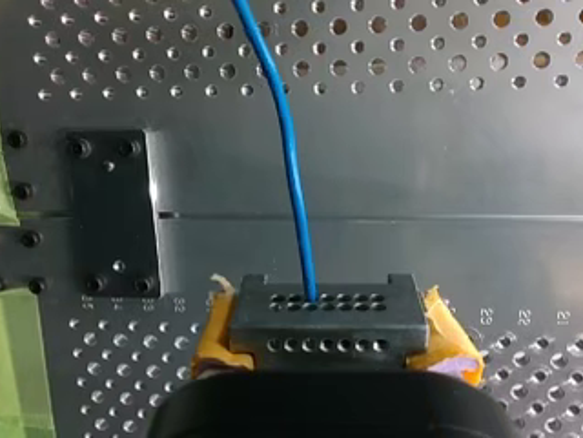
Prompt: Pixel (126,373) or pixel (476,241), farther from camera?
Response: pixel (126,373)

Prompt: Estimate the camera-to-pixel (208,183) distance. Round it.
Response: 32 centimeters

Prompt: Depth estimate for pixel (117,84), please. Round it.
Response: 31 centimeters

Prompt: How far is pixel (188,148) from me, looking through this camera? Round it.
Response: 31 centimeters

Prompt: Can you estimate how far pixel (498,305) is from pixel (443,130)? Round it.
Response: 10 centimeters

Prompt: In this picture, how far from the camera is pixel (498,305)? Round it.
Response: 30 centimeters

